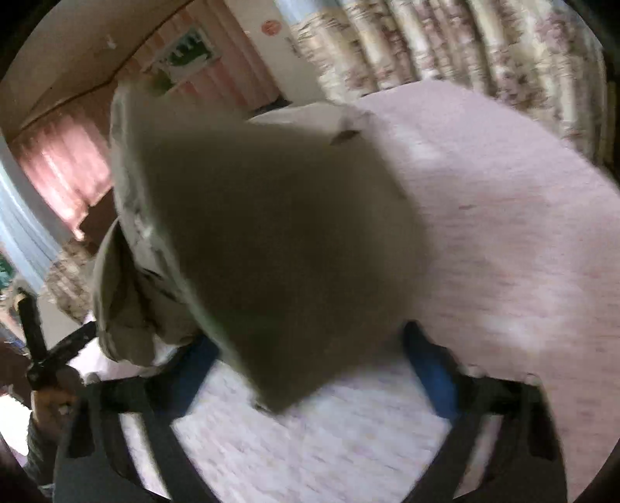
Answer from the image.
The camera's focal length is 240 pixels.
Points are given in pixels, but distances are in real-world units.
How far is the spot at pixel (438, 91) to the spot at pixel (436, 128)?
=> 7.6 inches
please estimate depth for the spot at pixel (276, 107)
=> 84.2 inches
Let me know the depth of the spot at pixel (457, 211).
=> 5.6 inches
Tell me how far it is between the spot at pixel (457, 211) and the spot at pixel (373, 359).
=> 4.5 inches
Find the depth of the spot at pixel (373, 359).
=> 4.4 inches
